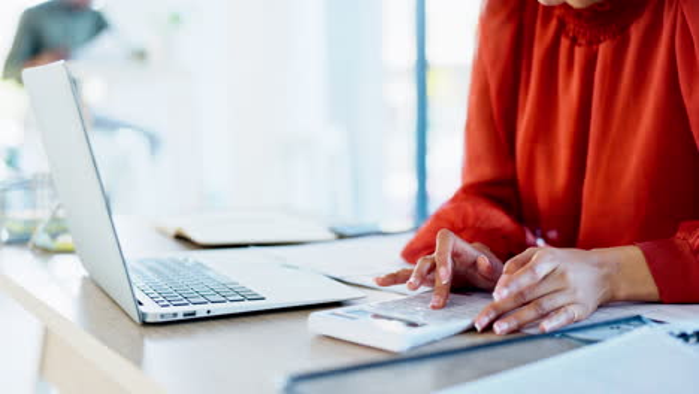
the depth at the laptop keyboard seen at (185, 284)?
135.7 cm
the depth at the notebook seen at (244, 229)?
186.6 cm
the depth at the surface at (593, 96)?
152.3 cm
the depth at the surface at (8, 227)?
181.9 cm
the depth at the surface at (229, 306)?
124.5 cm
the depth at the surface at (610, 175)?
151.2 cm
